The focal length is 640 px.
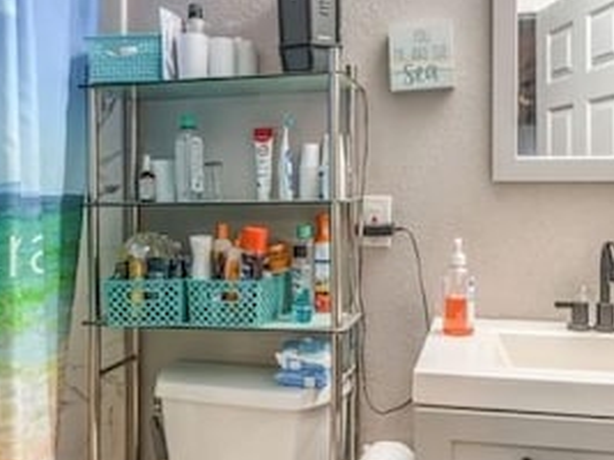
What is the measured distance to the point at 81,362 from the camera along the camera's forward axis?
1.79 meters

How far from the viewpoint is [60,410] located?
1.78 meters

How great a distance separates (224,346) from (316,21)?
87cm

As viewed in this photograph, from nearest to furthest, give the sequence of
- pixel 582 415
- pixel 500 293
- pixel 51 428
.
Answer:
pixel 582 415, pixel 51 428, pixel 500 293

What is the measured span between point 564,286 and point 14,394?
1.22 meters

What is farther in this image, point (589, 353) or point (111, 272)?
point (111, 272)

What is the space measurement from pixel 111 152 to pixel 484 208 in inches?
39.8

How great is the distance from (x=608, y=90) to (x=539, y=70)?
0.54 feet

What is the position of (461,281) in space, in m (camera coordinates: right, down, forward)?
(0.35, 0.11, 1.41)

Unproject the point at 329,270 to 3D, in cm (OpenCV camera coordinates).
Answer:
(6, 9, 148)

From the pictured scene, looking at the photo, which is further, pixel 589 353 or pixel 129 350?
pixel 129 350

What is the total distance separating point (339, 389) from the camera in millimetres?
1484

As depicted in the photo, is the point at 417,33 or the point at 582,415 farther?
the point at 417,33

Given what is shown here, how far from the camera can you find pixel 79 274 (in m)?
1.70

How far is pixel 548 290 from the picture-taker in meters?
1.53

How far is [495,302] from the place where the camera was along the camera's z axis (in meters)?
1.56

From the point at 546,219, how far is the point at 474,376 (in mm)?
586

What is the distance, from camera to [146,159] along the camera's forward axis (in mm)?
1678

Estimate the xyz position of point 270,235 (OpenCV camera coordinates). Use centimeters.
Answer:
(-9, 1, 169)

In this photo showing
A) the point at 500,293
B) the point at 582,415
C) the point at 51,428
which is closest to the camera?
the point at 582,415

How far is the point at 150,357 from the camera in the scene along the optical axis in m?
1.80

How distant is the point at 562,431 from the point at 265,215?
3.01 ft

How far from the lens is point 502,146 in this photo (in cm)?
152
